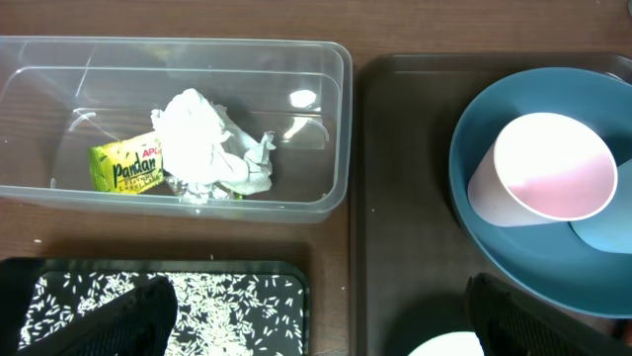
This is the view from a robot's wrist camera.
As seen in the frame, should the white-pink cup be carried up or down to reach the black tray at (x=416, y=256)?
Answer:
down
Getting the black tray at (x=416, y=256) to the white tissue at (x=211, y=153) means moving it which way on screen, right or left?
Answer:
left
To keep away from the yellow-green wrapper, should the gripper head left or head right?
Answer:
right
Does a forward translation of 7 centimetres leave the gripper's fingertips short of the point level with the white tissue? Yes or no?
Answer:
Yes
